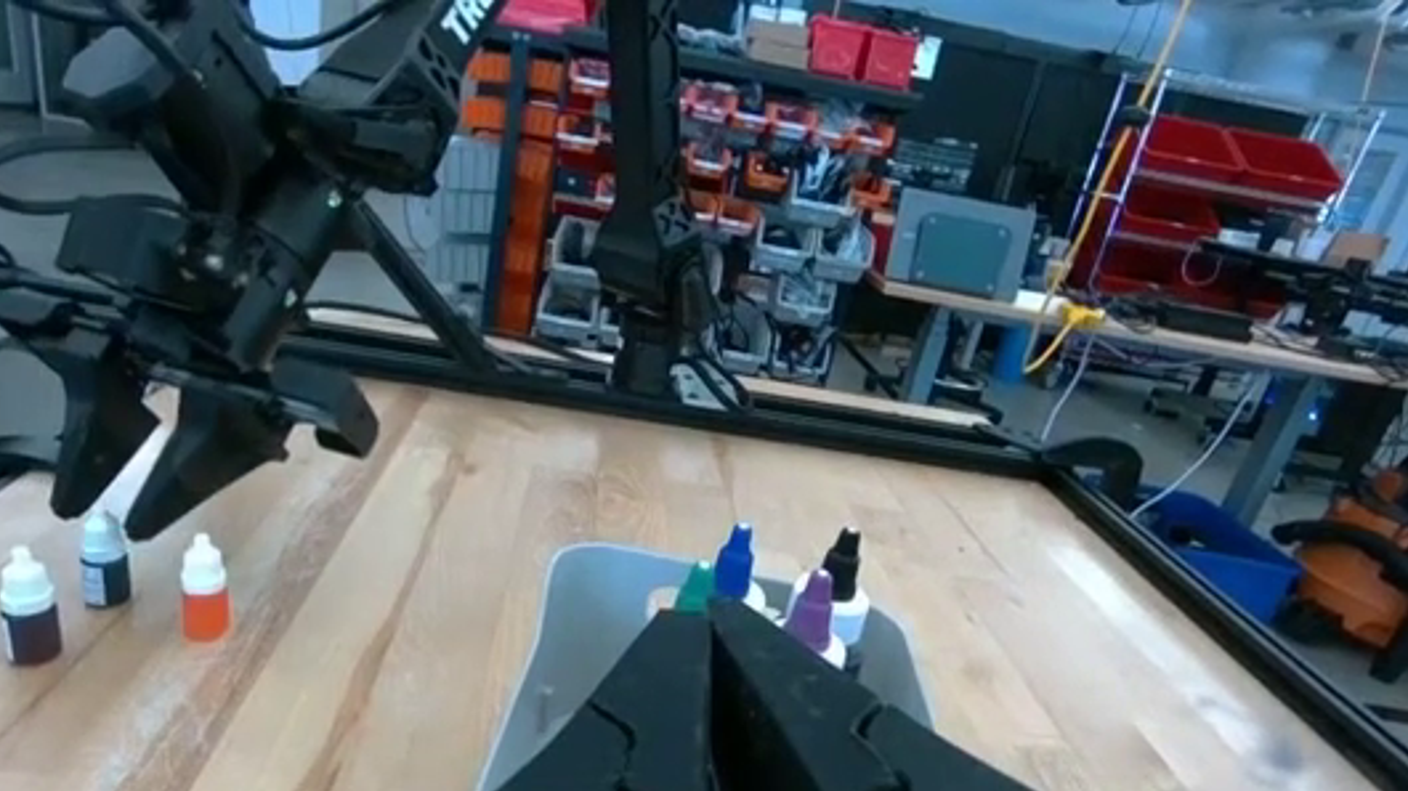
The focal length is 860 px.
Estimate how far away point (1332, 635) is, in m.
2.380
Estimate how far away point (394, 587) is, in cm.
43.9
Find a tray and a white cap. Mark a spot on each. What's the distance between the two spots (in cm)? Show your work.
Tray: at (601, 574), depth ~ 33.6 cm
White cap: at (27, 593), depth ~ 33.4 cm
Gap in the image plane ~ 22.5 cm
Depth gap = 33.6 - 33.4 = 0.2 cm
Distance = sqrt(gap in the image plane**2 + depth gap**2) = sqrt(22.5**2 + 0.2**2) = 22.5 cm
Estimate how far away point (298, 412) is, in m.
0.382
